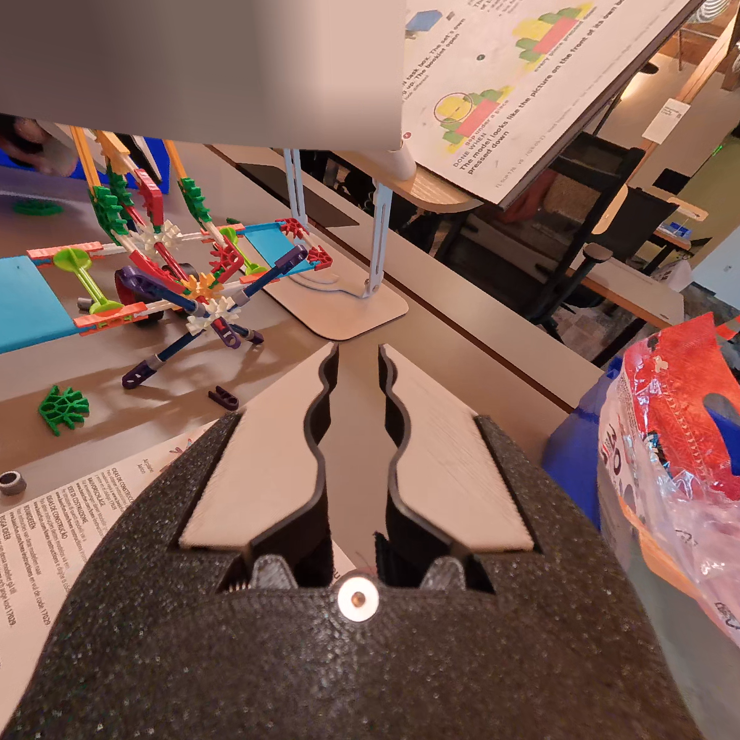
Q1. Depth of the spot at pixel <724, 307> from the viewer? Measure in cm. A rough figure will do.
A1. Around 517 cm

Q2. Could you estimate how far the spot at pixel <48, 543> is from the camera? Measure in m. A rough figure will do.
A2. Around 0.15 m

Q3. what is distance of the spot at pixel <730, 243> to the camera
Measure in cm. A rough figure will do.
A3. Around 516 cm

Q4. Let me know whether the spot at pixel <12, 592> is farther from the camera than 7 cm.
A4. Yes

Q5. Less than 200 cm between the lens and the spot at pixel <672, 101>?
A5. No

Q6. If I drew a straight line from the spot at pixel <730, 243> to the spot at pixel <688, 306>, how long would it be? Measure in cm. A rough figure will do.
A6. Around 165 cm

